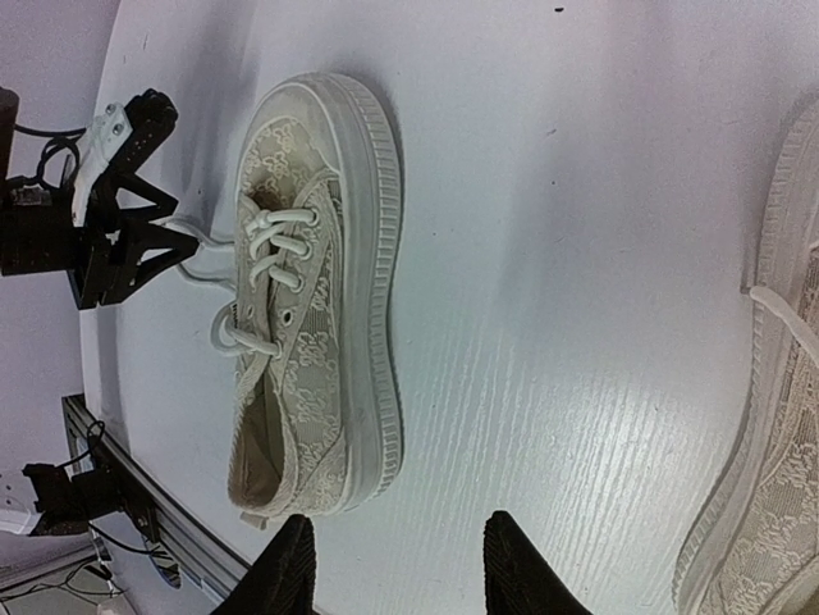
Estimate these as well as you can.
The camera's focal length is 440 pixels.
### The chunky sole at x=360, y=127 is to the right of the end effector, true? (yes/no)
No

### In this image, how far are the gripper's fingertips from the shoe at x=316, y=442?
Approx. 110 millimetres

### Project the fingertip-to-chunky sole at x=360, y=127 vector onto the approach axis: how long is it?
Approx. 162 millimetres

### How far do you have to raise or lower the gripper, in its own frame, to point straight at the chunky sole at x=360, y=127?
76 millimetres up

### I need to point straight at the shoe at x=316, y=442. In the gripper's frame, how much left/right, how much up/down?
41 millimetres left and 55 millimetres down

